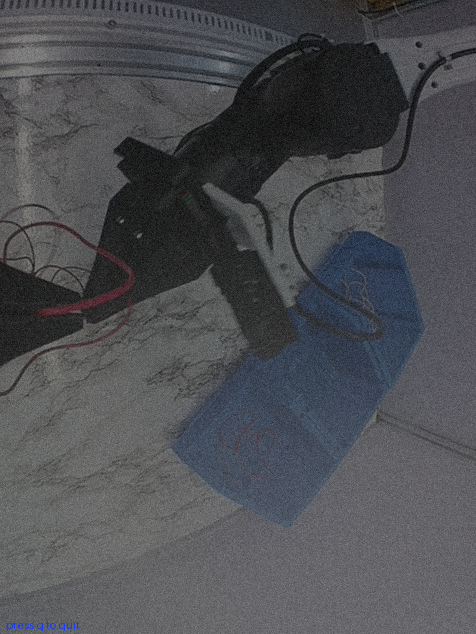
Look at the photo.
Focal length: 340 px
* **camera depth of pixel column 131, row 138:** 7.1 inches
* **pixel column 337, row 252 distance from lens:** 21.6 inches
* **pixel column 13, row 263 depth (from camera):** 12.0 inches
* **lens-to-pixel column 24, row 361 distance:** 12.9 inches
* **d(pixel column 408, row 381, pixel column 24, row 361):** 31.9 inches
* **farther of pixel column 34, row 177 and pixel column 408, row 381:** pixel column 408, row 381
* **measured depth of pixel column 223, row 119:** 7.8 inches
